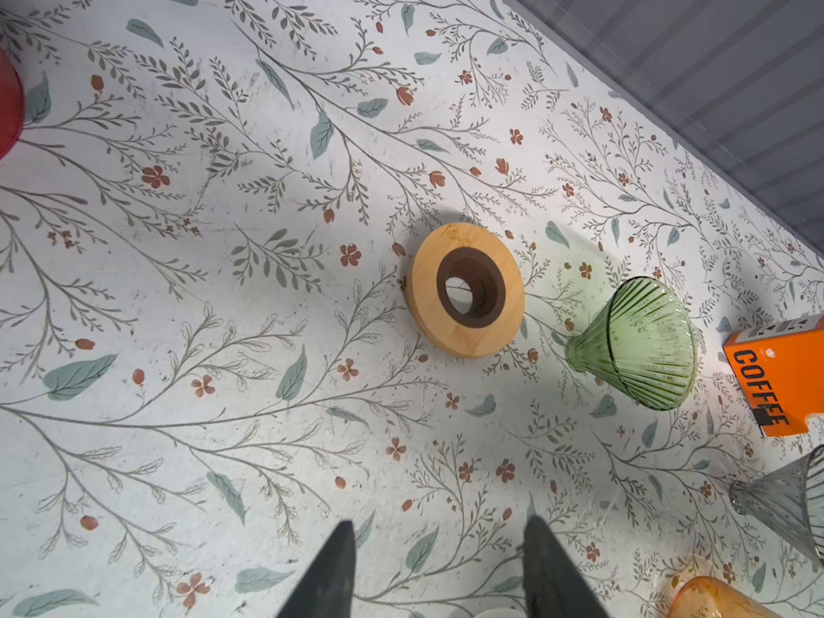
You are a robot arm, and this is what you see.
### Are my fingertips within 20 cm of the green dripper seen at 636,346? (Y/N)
N.

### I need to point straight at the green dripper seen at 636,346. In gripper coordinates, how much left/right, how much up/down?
17.4 cm to the right, then 8.7 cm down.

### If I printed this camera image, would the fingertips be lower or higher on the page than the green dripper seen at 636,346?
Lower.

